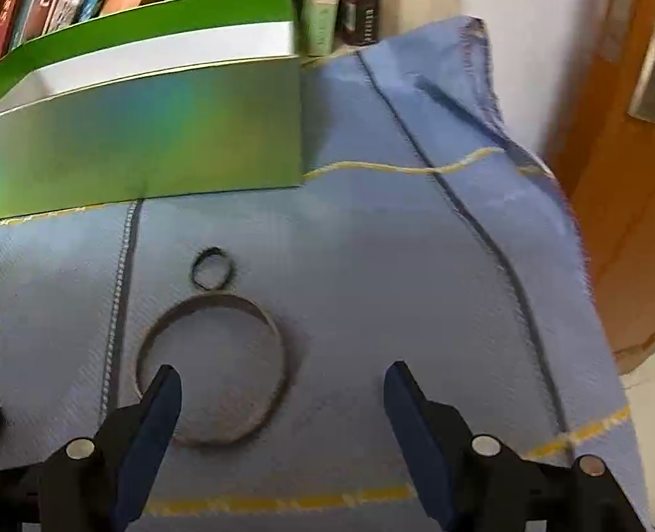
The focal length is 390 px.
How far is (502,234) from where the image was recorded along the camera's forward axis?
0.17 meters

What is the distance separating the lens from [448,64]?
22.1 cm

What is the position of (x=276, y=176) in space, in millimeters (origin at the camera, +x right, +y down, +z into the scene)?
(-25, -46, 194)

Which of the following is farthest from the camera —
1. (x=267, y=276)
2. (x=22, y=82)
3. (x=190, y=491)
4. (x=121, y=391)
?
(x=22, y=82)

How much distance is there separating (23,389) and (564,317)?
0.764 ft

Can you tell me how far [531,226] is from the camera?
0.575 ft

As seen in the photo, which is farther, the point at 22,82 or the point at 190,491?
the point at 22,82

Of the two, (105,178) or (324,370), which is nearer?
(324,370)

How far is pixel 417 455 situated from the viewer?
8.4 centimetres

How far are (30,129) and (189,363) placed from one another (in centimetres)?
14.5

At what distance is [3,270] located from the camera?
163 millimetres

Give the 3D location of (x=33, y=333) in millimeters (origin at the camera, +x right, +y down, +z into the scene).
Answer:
(-135, 31, 141)

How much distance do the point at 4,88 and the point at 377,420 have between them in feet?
1.32

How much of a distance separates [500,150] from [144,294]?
0.687 ft

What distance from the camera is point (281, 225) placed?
184mm

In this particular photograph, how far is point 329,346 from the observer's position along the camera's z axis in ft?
0.47

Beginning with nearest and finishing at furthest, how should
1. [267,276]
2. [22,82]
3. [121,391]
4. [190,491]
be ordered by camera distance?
[190,491] < [121,391] < [267,276] < [22,82]

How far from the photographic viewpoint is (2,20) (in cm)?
22.7

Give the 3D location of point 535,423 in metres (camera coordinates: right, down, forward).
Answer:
(0.077, 0.056, 0.119)

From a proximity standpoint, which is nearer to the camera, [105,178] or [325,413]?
[325,413]

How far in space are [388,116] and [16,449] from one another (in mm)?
287

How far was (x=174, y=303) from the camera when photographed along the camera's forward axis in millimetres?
156

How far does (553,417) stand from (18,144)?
27.7cm
